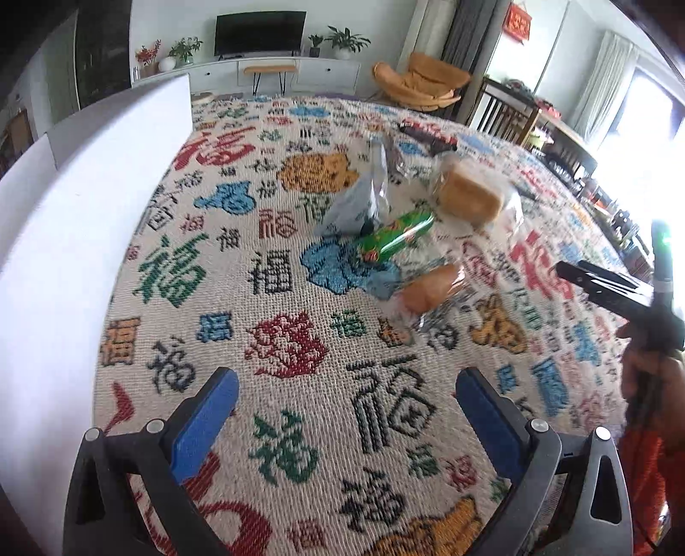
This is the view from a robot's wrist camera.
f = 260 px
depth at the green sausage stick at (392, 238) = 192 millimetres
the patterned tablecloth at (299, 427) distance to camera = 128 millimetres
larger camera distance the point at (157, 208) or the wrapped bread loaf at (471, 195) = the wrapped bread loaf at (471, 195)
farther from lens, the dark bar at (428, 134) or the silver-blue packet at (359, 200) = the dark bar
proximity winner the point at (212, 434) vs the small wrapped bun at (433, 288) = the point at (212, 434)
